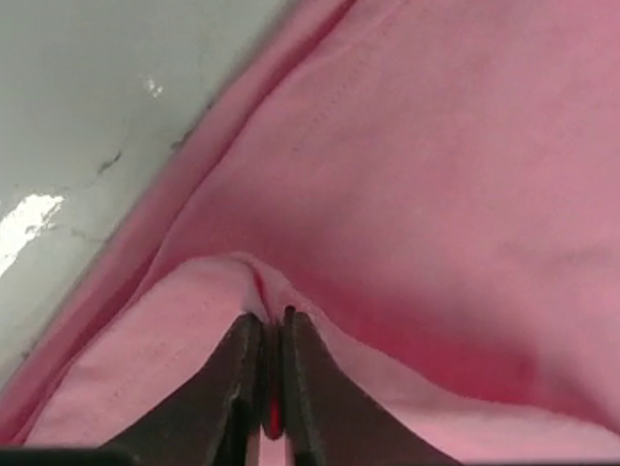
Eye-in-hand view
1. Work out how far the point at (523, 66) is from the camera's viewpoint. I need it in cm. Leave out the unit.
19.2
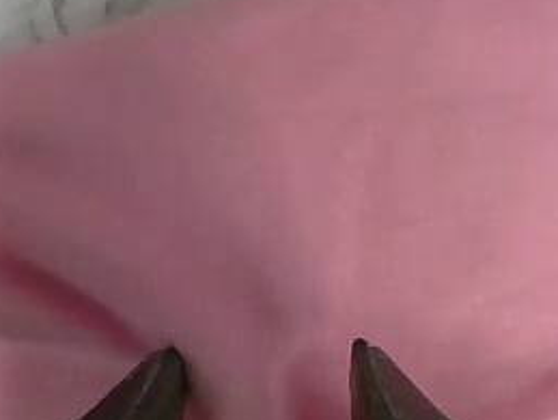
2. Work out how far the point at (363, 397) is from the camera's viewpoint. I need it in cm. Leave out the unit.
12.4
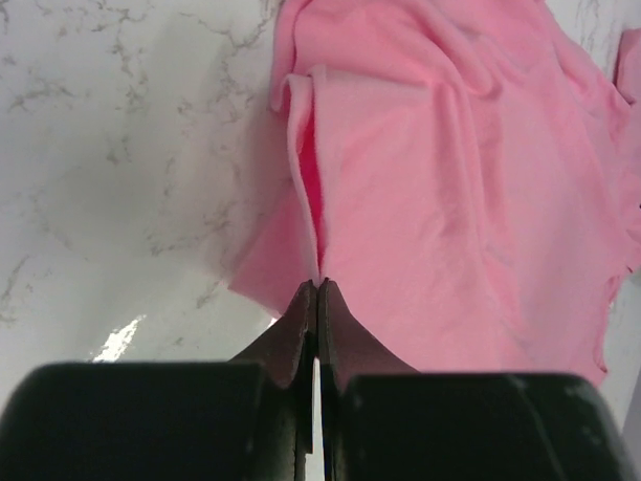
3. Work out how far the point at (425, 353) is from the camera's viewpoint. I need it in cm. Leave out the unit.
28.7
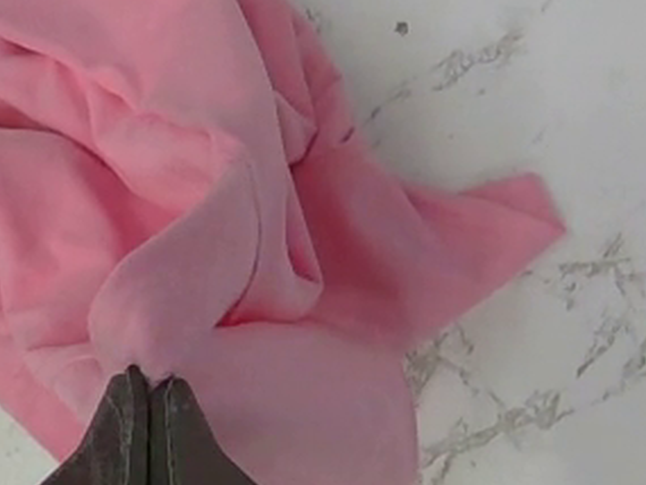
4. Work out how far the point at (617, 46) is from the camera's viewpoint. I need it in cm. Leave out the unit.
36.4
